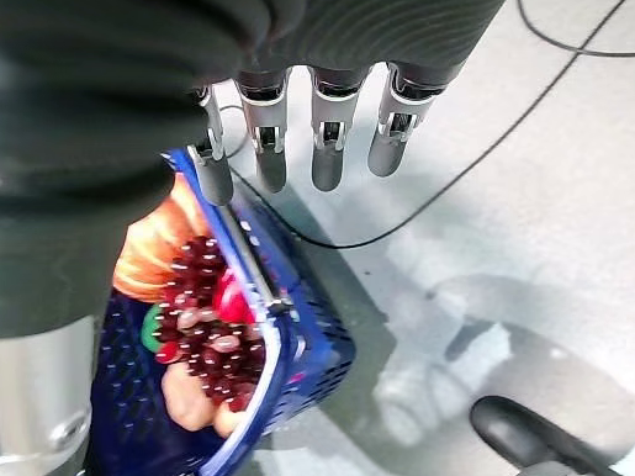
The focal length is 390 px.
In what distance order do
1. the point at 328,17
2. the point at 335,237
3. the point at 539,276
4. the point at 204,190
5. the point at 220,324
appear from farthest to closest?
the point at 335,237 > the point at 539,276 > the point at 220,324 > the point at 204,190 > the point at 328,17

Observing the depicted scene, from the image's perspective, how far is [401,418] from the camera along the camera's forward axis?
590mm

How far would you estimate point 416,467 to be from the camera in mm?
564

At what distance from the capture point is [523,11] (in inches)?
27.60

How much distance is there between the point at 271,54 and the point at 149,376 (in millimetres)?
521

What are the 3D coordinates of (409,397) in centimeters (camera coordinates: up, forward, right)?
(-24.7, 59.4, 14.2)

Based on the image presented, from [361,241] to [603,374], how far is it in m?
0.378

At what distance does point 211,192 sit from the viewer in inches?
6.43

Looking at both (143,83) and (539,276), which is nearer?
(143,83)

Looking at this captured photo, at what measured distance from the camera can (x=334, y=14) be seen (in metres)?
0.083

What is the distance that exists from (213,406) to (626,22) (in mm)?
796

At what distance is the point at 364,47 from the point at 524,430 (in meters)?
0.538

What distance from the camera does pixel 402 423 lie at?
1.928 ft

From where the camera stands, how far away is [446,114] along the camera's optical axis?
2.298 feet

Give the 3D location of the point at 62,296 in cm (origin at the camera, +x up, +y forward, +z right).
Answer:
(-0.8, 5.4, -3.7)

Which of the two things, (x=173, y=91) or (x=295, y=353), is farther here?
(x=295, y=353)

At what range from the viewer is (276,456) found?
647 mm

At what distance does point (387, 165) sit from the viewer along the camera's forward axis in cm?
18.8

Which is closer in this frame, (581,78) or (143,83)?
(143,83)

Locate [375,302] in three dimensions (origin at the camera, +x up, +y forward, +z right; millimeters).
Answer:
(-111, 654, 97)

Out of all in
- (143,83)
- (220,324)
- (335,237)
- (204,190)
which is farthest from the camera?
(335,237)

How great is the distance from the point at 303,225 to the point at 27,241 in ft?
2.318

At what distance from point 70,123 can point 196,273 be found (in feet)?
1.489
